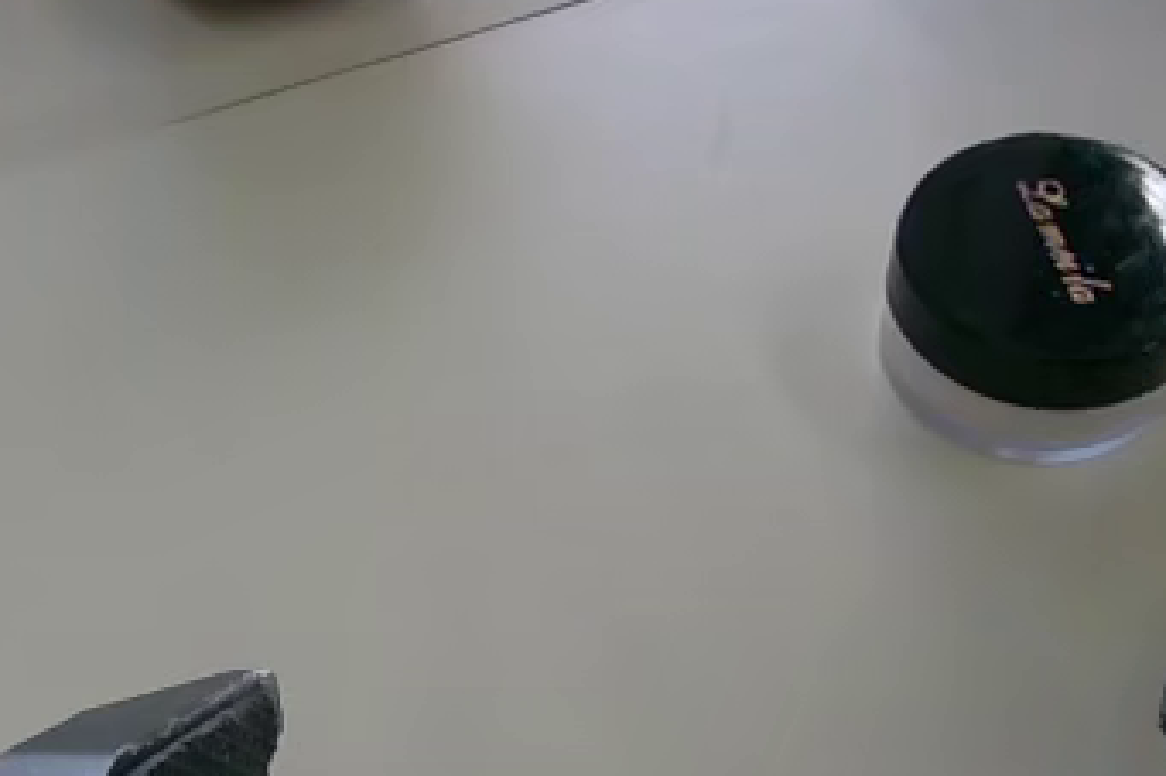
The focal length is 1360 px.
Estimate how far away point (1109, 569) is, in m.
0.213
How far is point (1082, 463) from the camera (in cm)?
22.6
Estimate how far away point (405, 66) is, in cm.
29.8
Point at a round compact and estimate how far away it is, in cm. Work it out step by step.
Pixel: (1054, 288)
Endpoints: (994, 454), (1096, 146)
Size in the image = sqrt((1096 - 994)**2 + (454 - 146)**2) = 324 px
True size ~ 5.6 cm
Depth = focal length * true size / size in the image = 1360 * 5.6 / 324 = 23.5 cm
